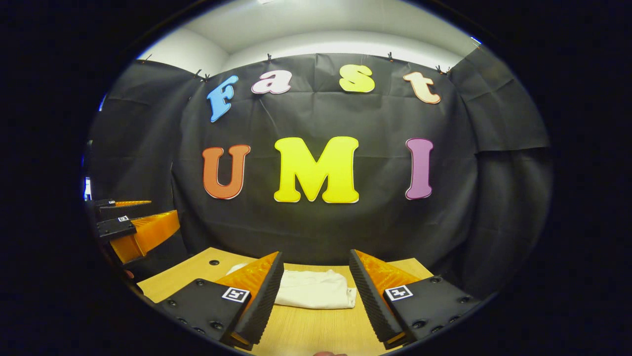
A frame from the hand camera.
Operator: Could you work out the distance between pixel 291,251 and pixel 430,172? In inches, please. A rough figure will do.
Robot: ~31 in
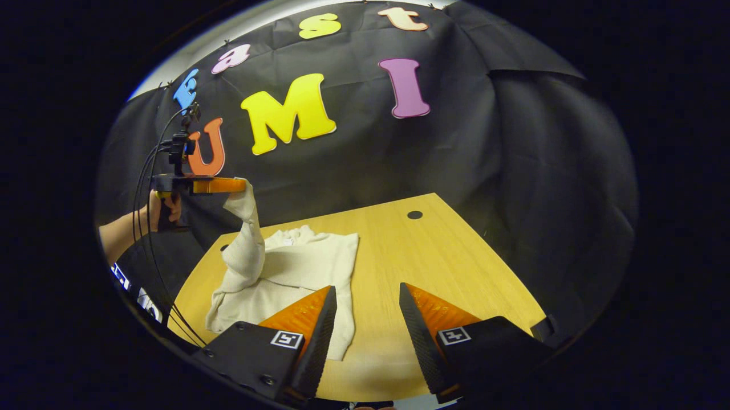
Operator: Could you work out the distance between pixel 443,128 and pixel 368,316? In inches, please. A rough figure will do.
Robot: ~30 in
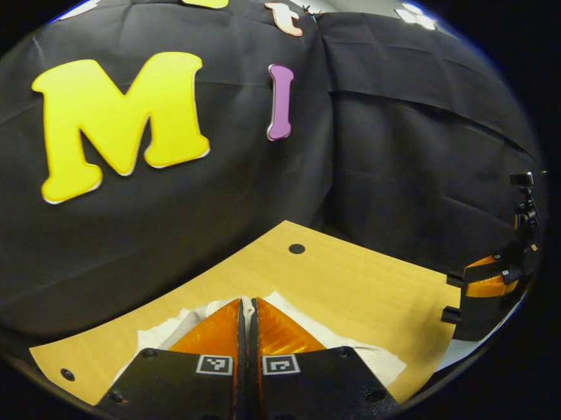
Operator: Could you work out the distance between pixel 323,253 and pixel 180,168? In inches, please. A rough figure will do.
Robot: ~19 in
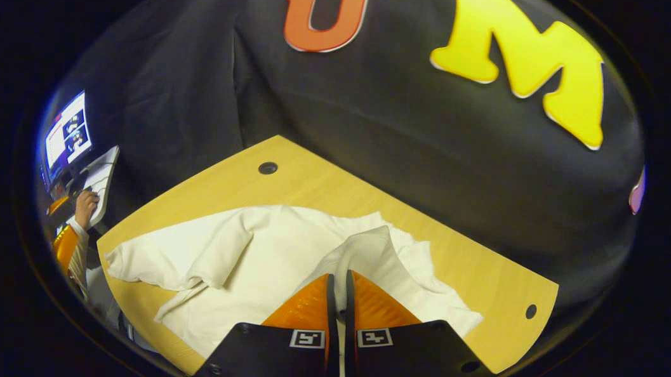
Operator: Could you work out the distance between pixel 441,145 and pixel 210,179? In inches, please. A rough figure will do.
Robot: ~23 in
